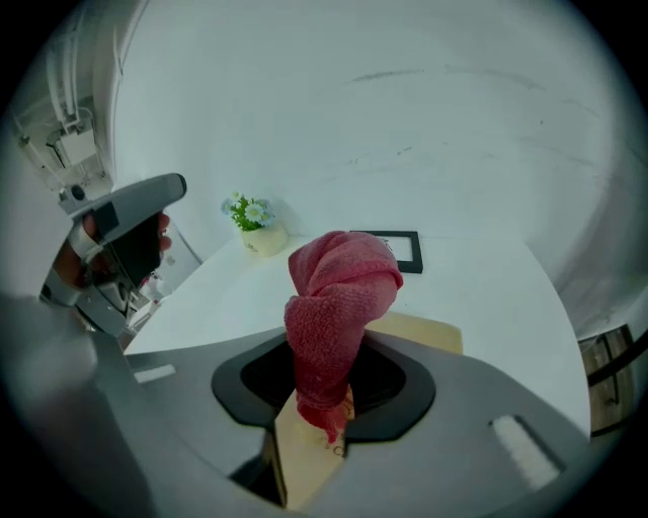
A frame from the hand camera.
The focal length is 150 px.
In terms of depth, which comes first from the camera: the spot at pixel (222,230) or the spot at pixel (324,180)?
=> spot at pixel (324,180)
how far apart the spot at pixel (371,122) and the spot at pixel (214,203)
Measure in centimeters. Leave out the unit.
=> 56.0
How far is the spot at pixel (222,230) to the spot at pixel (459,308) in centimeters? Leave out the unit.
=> 75.1
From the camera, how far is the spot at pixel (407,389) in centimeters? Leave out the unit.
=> 4.2
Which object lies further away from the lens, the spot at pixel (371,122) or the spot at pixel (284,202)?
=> spot at pixel (284,202)
